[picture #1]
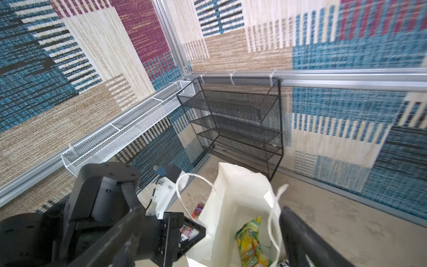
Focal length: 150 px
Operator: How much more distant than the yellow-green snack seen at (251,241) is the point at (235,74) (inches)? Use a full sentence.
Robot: With the yellow-green snack seen at (251,241) set to zero depth, the point at (235,74) sits at 2.8 inches.
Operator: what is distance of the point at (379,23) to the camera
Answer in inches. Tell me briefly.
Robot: The depth at the point at (379,23) is 10.6 inches.
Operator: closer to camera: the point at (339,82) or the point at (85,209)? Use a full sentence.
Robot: Of the point at (339,82) and the point at (85,209), the camera is closer to the point at (85,209).
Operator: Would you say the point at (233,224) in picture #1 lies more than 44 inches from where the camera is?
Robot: No
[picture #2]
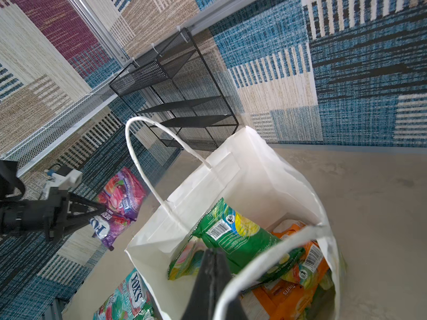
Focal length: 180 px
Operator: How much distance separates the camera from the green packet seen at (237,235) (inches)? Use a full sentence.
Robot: In this image, the depth of the green packet seen at (237,235) is roughly 9.3 inches.
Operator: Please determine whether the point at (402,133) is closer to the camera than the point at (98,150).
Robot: Yes
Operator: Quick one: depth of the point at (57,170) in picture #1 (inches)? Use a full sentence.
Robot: Relative to the camera, the point at (57,170) in picture #1 sits at a depth of 16.7 inches.
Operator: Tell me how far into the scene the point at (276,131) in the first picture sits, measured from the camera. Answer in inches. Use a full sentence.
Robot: The z-distance from the camera to the point at (276,131) in the first picture is 20.1 inches.
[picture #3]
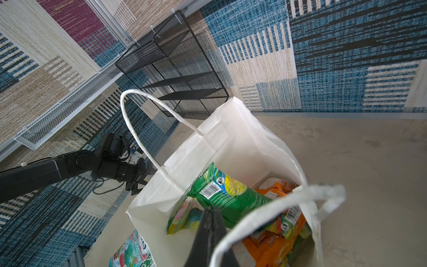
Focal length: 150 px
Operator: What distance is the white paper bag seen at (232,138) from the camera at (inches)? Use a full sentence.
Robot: Seen from the camera, the white paper bag seen at (232,138) lies at a depth of 10.4 inches.
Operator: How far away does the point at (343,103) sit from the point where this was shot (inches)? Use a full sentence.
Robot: In this image, the depth of the point at (343,103) is roughly 16.3 inches.
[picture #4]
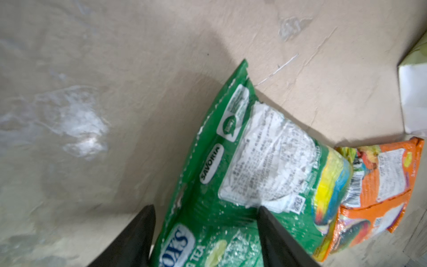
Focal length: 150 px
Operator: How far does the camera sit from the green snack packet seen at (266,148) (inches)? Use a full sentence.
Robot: In camera coordinates, the green snack packet seen at (266,148) has a depth of 3.5 inches.
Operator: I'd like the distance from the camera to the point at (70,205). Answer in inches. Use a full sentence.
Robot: The distance from the camera to the point at (70,205) is 3.3 inches.
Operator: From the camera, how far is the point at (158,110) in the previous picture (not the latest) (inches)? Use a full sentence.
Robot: Measured from the camera, the point at (158,110) in the previous picture (not the latest) is 32.7 inches away.
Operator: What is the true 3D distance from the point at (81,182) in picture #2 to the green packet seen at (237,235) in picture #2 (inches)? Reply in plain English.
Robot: Straight-line distance, the point at (81,182) in picture #2 to the green packet seen at (237,235) in picture #2: 26.0 inches.
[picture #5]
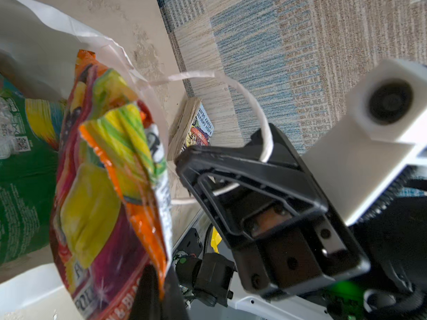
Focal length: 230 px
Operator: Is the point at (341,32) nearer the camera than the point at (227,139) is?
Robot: Yes
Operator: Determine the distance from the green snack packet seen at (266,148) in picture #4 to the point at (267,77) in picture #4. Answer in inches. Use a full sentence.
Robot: distance from the green snack packet seen at (266,148) in picture #4 to the point at (267,77) in picture #4 is roughly 1.9 inches
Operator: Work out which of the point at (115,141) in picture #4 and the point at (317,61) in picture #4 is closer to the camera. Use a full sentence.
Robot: Of the point at (115,141) in picture #4 and the point at (317,61) in picture #4, the shallower in depth is the point at (115,141) in picture #4.
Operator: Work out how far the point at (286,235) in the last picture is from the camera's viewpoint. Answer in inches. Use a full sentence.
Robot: The point at (286,235) in the last picture has a depth from the camera of 6.7 inches.
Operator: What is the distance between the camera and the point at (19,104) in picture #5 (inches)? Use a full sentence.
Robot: The point at (19,104) in picture #5 lies at roughly 6.3 inches from the camera.
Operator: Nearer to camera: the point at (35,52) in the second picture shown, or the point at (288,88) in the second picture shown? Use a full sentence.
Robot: Out of the point at (35,52) in the second picture shown and the point at (288,88) in the second picture shown, closest to the camera is the point at (288,88) in the second picture shown.
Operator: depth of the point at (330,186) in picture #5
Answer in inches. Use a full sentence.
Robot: The z-distance from the camera to the point at (330,186) in picture #5 is 6.9 inches.
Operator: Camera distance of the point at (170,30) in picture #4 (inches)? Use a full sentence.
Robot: The camera sees the point at (170,30) in picture #4 at a depth of 3.0 inches.
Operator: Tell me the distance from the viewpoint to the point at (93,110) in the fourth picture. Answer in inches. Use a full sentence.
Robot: Along the camera's viewing axis, the point at (93,110) in the fourth picture is 3.0 inches out.
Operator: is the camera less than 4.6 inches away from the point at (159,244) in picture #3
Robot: No
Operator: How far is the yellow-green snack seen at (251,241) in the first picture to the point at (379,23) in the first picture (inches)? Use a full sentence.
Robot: Going straight from the yellow-green snack seen at (251,241) in the first picture to the point at (379,23) in the first picture covers 20.5 inches.
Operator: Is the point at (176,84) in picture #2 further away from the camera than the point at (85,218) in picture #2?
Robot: Yes
